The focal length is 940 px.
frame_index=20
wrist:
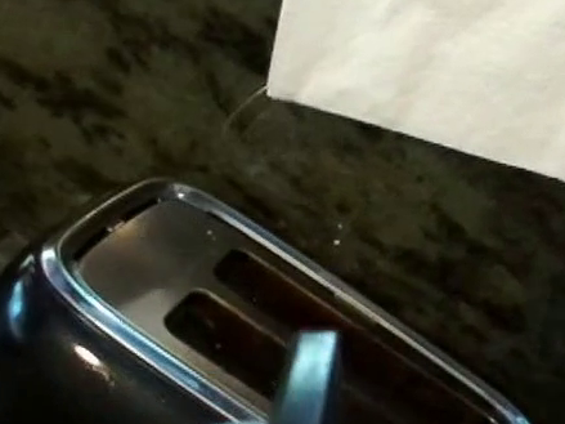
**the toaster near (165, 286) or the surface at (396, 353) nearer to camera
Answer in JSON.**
{"result": "toaster near (165, 286)"}

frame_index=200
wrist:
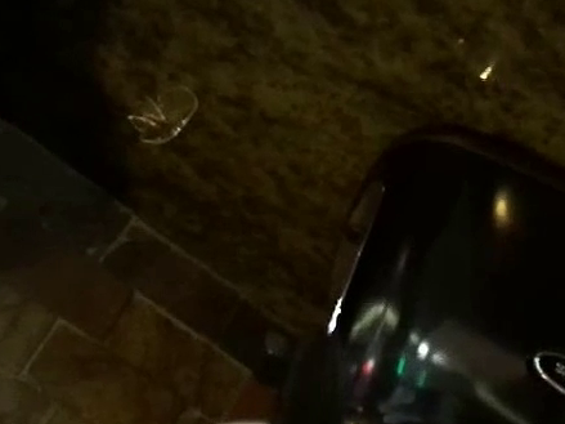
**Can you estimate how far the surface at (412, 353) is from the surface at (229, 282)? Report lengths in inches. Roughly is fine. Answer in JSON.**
{"result_in": 12}

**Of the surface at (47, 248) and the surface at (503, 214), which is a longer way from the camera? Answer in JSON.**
{"result": "surface at (47, 248)"}

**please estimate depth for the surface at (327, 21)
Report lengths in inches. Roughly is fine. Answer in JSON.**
{"result_in": 19}

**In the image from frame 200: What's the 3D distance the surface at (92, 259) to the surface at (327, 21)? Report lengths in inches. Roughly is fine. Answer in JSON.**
{"result_in": 10}

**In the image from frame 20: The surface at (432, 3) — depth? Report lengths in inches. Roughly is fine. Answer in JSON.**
{"result_in": 15}

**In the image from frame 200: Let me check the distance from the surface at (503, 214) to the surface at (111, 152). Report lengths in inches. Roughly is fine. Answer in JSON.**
{"result_in": 12}

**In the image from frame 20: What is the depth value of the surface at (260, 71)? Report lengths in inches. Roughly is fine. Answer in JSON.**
{"result_in": 16}

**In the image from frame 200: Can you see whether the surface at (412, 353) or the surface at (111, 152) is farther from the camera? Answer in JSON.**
{"result": "surface at (111, 152)"}

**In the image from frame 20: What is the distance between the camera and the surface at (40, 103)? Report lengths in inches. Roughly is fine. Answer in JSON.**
{"result_in": 18}

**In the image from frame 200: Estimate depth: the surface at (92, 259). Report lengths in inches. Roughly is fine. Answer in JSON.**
{"result_in": 26}

